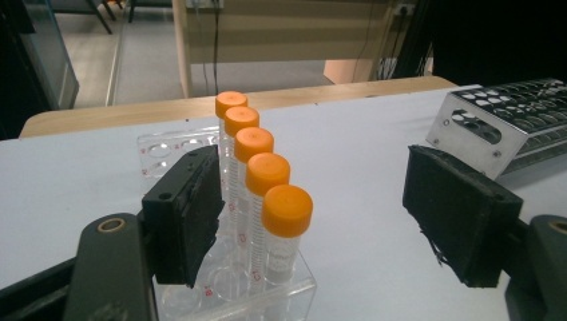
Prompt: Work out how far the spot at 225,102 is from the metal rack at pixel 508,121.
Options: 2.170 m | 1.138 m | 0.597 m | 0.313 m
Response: 0.313 m

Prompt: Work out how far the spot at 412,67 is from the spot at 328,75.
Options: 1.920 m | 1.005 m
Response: 1.005 m

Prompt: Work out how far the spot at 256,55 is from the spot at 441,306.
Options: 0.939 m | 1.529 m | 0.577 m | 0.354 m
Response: 1.529 m

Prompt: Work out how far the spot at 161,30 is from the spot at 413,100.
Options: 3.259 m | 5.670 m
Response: 3.259 m

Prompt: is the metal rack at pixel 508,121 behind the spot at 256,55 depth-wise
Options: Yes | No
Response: No

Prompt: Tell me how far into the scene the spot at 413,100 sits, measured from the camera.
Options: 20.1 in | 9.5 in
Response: 20.1 in

